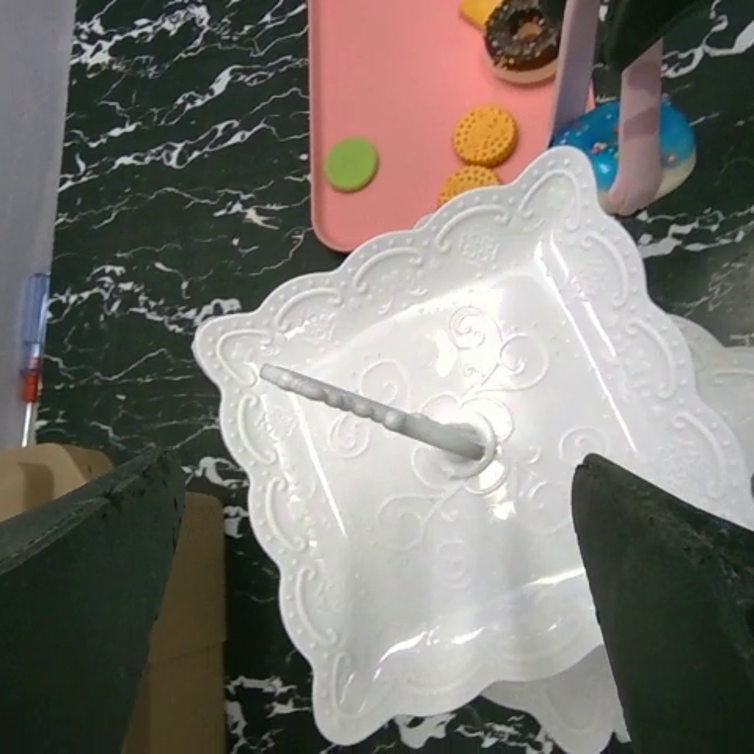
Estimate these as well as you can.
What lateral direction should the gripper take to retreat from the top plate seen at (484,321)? left
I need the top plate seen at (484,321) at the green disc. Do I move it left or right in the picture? left
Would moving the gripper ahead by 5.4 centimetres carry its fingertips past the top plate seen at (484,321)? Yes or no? no
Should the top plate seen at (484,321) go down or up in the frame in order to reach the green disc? up
